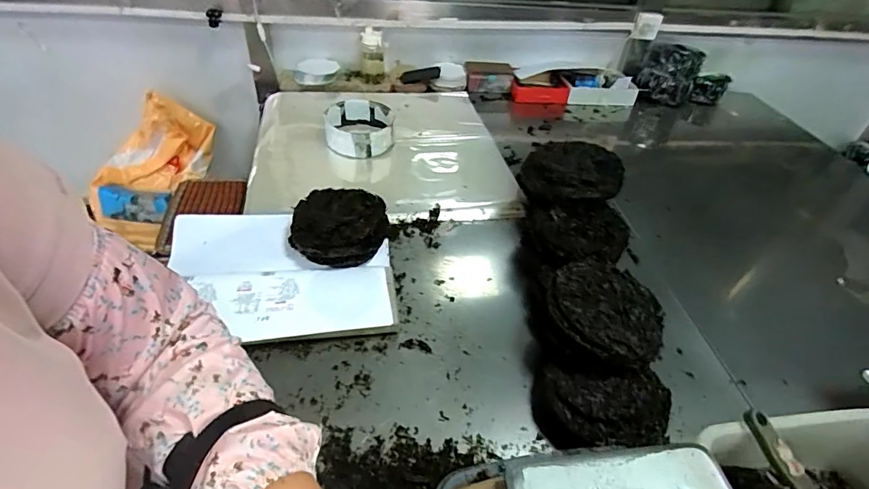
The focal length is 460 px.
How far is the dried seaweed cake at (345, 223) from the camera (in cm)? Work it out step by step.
Edges: (289, 228), (390, 228)
Real size ≈ 22.7 cm
Apparent size = 390 - 289 = 101 px
Distance = focal length × real size / apparent size = 460 × 22.7 / 101 = 103.4 cm
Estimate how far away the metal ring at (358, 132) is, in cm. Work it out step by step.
Edges: (324, 128), (393, 128)
Real size ≈ 21.3 cm
Apparent size = 393 - 324 = 69 px
Distance = focal length × real size / apparent size = 460 × 21.3 / 69 = 142.0 cm
